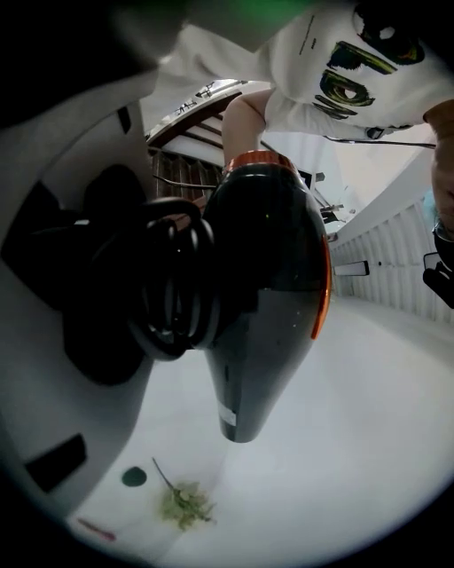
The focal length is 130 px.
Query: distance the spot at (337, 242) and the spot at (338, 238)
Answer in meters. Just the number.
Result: 0.12
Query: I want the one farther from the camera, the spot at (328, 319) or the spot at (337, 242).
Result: spot at (337, 242)
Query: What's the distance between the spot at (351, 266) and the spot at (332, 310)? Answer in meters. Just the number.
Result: 0.79
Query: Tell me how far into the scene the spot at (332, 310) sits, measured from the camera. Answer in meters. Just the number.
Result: 1.95
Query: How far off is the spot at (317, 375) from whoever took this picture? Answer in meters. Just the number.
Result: 0.73
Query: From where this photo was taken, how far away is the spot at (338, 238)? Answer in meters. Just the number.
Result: 2.06
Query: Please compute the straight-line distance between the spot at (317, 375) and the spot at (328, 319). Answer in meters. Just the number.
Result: 1.22
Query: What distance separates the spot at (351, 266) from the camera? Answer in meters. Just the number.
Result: 1.70
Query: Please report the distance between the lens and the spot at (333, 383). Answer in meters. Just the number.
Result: 0.60
